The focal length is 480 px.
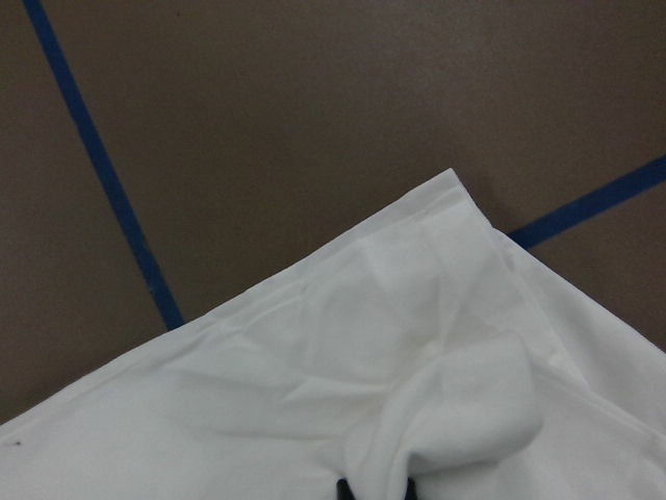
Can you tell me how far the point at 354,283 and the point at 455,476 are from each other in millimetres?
87

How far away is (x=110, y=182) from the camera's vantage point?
0.253 metres

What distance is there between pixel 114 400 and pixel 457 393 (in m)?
0.171

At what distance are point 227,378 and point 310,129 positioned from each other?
0.410 feet

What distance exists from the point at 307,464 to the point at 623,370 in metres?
0.140

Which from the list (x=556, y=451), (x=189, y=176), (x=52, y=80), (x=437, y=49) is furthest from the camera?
(x=52, y=80)

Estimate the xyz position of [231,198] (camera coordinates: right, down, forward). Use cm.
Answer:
(-5.1, -2.5, 24.0)

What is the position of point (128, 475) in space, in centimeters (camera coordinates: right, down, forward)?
(-10.0, 11.0, 23.3)

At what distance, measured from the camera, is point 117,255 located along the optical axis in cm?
25.0

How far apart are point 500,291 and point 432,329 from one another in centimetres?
3.3

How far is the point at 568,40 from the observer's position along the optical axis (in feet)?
0.697

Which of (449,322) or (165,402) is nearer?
(449,322)

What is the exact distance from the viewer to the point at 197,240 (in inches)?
9.52

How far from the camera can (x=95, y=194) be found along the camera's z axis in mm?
255

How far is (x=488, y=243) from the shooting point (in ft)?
0.680

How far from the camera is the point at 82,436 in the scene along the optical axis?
0.782 ft

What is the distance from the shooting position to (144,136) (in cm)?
25.2

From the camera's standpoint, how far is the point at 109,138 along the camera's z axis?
25.6cm

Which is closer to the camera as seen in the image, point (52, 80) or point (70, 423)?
point (70, 423)

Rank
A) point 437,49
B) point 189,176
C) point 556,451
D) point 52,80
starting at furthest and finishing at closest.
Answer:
point 52,80 → point 189,176 → point 437,49 → point 556,451

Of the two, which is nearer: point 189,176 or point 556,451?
point 556,451

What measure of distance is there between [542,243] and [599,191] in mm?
32

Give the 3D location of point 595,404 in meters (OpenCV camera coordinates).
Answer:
(0.107, 0.064, 0.196)
